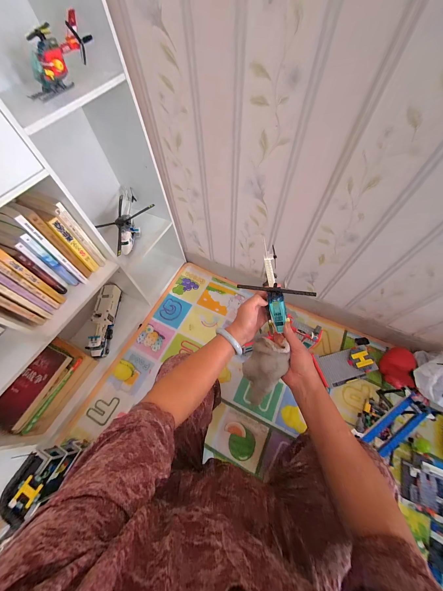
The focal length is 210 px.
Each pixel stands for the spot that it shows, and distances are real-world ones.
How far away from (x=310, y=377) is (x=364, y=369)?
0.51 m

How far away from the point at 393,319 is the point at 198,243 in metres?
0.88

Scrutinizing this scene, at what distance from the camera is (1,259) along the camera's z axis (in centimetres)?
45.9

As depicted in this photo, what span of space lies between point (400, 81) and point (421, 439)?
1024mm

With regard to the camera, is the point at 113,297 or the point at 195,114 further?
the point at 113,297

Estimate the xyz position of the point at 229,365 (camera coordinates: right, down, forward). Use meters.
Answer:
(0.033, 0.299, 0.877)

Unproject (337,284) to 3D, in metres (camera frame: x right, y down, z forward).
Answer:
(0.449, -0.042, 0.793)

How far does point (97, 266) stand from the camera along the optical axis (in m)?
0.69

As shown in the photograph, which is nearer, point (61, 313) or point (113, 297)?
point (61, 313)

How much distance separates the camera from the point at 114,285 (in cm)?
94.8

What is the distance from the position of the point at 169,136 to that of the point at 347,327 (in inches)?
39.86

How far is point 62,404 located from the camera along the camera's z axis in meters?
0.75

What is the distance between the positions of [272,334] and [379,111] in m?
0.47

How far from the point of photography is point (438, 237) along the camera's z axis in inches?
20.09

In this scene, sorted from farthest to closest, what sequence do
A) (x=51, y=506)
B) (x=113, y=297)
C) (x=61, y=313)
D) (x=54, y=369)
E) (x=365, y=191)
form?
(x=113, y=297) > (x=54, y=369) > (x=61, y=313) > (x=365, y=191) > (x=51, y=506)

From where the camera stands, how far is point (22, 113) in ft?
1.43

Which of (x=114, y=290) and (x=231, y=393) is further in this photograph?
(x=114, y=290)

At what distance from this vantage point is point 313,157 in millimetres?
492

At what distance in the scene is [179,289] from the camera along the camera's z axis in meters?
1.08

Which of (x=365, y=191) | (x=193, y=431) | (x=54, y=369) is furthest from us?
(x=54, y=369)

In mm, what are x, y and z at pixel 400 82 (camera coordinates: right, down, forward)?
(303, -359, 347)

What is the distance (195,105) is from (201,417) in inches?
28.76

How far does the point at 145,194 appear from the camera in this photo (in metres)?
0.85
